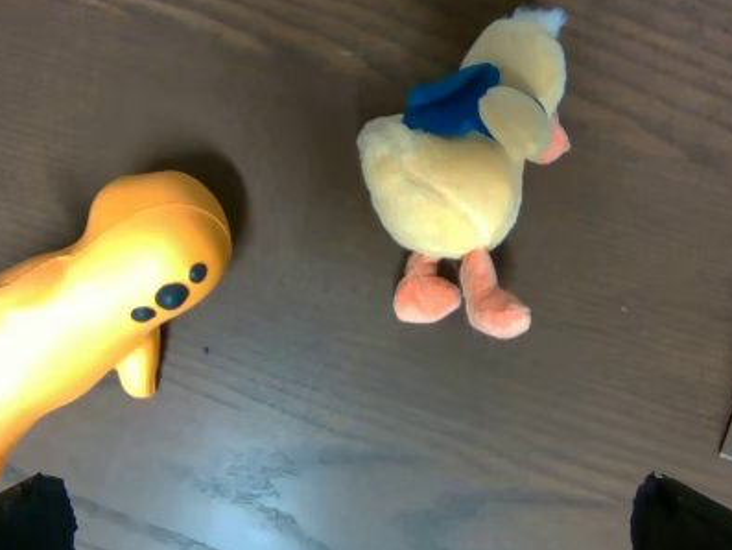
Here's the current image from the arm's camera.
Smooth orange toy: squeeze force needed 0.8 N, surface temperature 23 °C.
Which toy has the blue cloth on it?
The blue cloth is on the pale yellow plush duck.
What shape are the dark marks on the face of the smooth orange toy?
The dark marks are oval.
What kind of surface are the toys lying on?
They are lying on a dark brown surface with a wood grain.
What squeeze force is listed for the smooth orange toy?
0.8 N
What's the depth to the duck located at [469, 141]? (Unit: cm) Format: JSON
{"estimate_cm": 25.1}
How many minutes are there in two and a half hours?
There are 150 minutes in two and a half hours.
